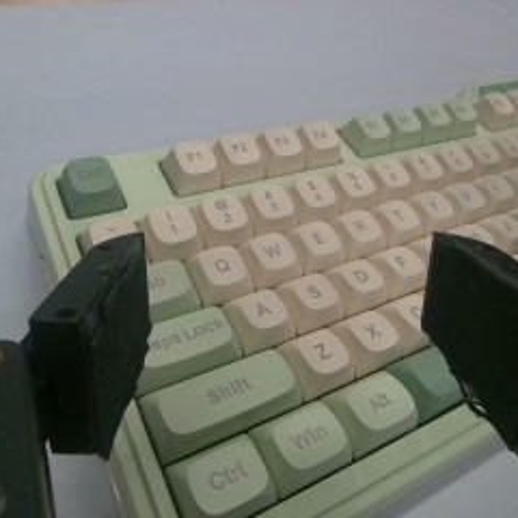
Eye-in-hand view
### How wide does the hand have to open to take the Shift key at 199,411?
1.6 cm.

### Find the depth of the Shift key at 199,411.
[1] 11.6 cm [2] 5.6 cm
1

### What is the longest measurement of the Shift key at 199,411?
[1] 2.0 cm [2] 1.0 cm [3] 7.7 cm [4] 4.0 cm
4

